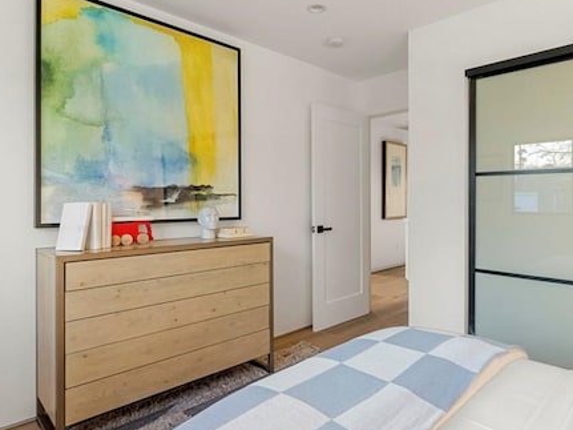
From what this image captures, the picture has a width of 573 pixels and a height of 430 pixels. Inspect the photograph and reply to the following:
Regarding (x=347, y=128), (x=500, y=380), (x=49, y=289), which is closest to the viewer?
(x=500, y=380)

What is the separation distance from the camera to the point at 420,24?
282 cm

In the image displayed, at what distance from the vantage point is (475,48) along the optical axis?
8.57 feet

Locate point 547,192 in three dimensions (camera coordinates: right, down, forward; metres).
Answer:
(1.61, -0.14, 2.32)

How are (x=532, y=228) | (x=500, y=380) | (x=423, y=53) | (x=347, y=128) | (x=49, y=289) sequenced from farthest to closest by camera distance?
(x=347, y=128) → (x=423, y=53) → (x=532, y=228) → (x=49, y=289) → (x=500, y=380)

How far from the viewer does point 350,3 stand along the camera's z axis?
8.32ft

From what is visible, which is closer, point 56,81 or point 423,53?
point 56,81

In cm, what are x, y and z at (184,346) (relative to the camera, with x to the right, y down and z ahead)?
(-60, 78, 236)

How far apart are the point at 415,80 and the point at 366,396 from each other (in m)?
2.52

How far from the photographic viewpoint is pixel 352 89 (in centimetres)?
421

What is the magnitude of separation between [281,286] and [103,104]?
2048 mm

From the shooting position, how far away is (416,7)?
101 inches

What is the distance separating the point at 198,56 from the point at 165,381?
2.19 metres

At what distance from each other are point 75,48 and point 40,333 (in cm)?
161

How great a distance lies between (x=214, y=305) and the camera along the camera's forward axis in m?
2.51

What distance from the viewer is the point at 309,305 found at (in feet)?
12.4

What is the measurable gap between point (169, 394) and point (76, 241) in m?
1.17

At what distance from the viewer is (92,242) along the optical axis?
6.98 feet

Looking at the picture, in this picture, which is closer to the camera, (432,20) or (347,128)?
(432,20)

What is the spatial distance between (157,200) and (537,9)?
2733 millimetres

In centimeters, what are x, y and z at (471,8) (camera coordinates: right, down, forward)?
(129, -143, 259)

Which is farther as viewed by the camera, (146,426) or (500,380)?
(146,426)

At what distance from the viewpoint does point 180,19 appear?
276 cm
